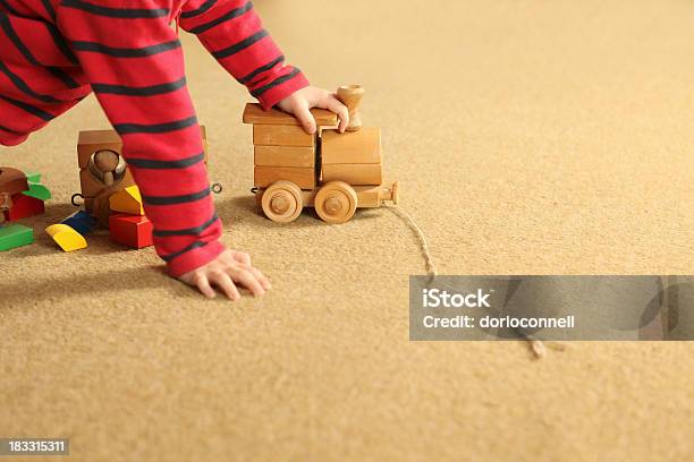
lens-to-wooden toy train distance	1.74m
